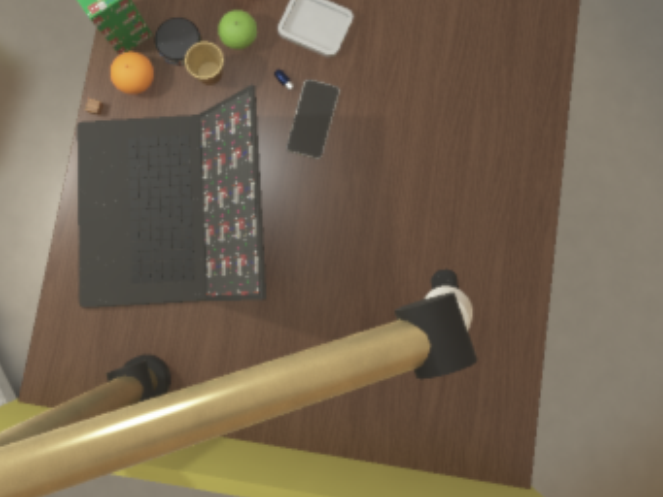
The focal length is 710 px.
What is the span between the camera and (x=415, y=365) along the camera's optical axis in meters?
0.741

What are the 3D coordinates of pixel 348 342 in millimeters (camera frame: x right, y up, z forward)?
(17, -93, 723)

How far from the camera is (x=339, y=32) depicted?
1.303 m

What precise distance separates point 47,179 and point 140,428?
166.2 centimetres

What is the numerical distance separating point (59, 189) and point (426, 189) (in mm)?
1287

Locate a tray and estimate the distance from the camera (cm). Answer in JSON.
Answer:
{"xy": [315, 24], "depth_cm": 130.2}

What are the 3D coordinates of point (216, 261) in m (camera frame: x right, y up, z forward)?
(-0.198, -0.021, 1.221)

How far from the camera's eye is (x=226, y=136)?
1.181 meters

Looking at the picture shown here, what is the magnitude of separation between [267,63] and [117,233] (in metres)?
0.418

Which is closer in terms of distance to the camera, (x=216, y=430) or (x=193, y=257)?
(x=216, y=430)

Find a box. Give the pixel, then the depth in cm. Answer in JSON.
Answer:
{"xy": [109, 6], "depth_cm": 109.6}

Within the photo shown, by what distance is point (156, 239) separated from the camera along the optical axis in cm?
126.3

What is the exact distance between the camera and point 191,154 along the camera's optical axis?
127.2 cm

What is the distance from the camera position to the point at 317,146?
128.7 centimetres

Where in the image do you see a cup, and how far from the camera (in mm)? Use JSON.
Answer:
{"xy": [205, 63], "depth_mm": 1289}

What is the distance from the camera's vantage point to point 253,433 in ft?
4.160

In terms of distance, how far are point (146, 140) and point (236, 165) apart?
224 millimetres

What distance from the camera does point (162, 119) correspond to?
1273 mm

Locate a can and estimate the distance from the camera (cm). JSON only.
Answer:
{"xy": [175, 39], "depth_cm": 125.7}
